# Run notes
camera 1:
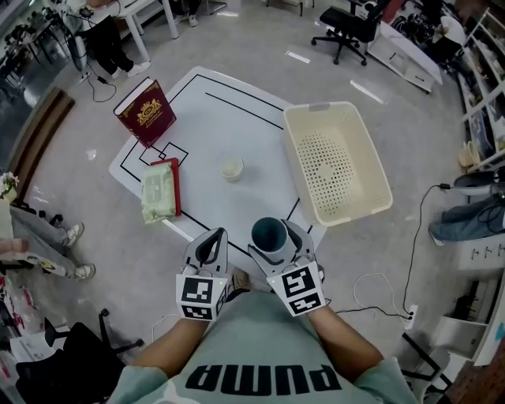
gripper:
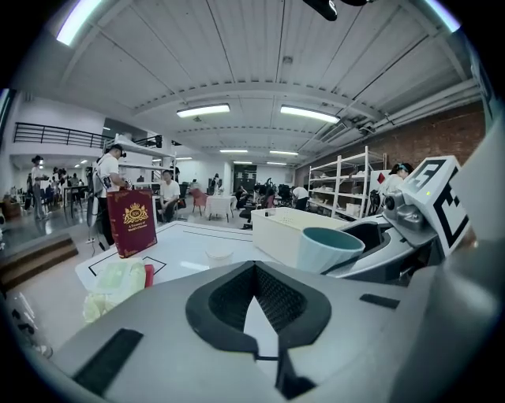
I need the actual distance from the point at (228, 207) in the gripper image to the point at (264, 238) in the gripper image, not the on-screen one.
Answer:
2.68 m.
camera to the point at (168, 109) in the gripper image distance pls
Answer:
2.15 m.
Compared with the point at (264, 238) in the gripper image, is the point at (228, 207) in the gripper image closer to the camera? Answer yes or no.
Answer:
No.
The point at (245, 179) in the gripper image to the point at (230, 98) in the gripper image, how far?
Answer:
3.40 m.
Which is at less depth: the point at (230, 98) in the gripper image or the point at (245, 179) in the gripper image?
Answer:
The point at (230, 98) in the gripper image.
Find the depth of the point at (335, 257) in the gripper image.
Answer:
0.09 m.
